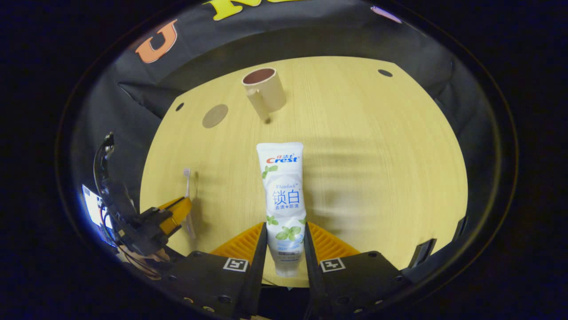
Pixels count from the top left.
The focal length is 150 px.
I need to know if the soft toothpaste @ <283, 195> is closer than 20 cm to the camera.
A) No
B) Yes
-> B) Yes
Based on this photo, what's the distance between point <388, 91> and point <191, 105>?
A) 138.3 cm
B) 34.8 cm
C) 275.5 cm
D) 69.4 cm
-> D) 69.4 cm
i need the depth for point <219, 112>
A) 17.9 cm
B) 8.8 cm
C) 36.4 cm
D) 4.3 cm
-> C) 36.4 cm
